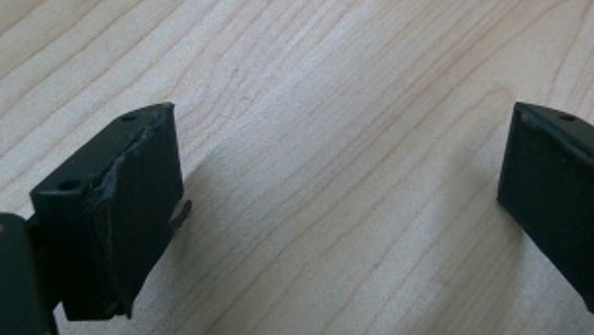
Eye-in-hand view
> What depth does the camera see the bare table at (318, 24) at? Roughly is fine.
roughly 12 centimetres
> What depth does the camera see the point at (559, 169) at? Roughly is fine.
roughly 7 centimetres
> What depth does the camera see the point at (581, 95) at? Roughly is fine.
roughly 11 centimetres
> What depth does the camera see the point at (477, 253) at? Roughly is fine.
roughly 10 centimetres
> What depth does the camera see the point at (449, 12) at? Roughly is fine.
roughly 12 centimetres
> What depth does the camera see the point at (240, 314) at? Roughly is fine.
roughly 9 centimetres
